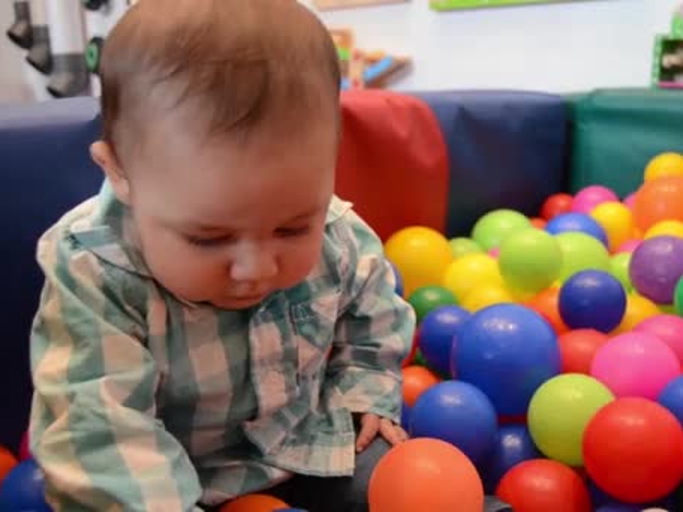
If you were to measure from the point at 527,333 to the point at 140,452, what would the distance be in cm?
52

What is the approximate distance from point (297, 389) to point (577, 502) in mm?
315

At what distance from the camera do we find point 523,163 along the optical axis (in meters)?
1.73

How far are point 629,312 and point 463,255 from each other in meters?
0.37

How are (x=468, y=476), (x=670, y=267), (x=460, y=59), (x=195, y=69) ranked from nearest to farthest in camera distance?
(x=195, y=69)
(x=468, y=476)
(x=670, y=267)
(x=460, y=59)

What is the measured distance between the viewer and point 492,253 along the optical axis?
4.93ft

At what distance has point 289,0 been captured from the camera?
2.14 ft

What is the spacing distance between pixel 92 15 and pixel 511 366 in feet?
9.08

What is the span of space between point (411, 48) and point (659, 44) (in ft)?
2.60

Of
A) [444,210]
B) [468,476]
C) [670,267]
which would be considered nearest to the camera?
[468,476]

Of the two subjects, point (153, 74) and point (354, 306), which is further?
point (354, 306)

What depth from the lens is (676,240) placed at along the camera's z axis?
1.21m

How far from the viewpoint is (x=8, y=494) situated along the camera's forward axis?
0.83m

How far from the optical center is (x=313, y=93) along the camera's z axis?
0.62 metres

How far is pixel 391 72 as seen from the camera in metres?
2.42

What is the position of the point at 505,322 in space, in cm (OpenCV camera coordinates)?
(20, 8, 101)

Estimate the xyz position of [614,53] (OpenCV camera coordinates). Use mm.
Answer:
(637, -473, 1917)

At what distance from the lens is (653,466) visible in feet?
2.64

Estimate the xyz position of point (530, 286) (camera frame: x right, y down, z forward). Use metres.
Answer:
(0.30, 0.05, 1.28)

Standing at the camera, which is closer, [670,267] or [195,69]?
[195,69]

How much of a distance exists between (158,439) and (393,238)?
0.82 meters

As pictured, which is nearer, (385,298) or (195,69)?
(195,69)

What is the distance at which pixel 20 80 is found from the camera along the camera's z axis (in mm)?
3360
